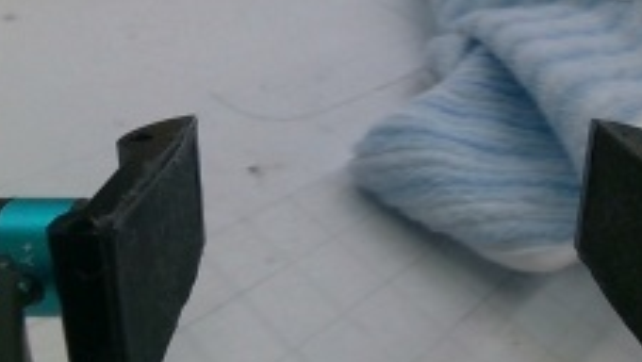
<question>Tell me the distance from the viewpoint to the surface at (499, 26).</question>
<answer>248 millimeters</answer>
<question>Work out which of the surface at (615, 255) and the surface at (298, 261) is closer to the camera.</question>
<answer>the surface at (615, 255)</answer>
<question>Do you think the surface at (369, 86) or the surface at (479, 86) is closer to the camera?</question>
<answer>the surface at (479, 86)</answer>
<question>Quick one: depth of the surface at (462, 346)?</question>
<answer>180 millimeters</answer>
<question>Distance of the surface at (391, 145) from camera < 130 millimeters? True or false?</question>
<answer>false</answer>
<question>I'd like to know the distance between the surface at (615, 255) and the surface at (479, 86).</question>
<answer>154 millimeters</answer>
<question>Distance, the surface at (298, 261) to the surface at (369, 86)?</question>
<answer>118 millimeters</answer>
